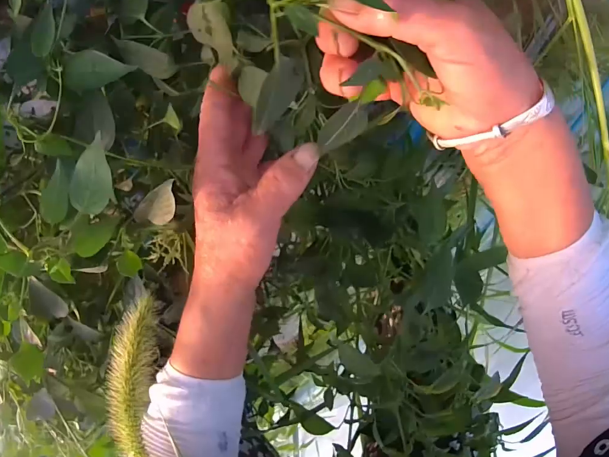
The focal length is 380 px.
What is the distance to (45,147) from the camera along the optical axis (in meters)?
0.189

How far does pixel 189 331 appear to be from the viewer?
236 millimetres

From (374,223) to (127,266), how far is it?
0.215 meters

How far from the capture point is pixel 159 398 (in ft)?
0.784

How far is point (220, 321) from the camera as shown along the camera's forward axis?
0.227 m

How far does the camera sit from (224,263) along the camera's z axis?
0.706 feet

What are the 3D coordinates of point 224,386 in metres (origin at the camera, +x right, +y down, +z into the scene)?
(-0.058, 0.116, 0.251)

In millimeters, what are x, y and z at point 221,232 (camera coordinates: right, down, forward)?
(-47, 2, 210)

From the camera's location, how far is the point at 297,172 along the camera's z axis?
20.9cm

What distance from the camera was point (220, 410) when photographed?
25.0 centimetres

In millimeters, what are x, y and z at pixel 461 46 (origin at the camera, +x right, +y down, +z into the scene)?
(64, -72, 128)

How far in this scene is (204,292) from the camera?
22.7 centimetres

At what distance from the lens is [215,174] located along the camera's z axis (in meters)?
0.214
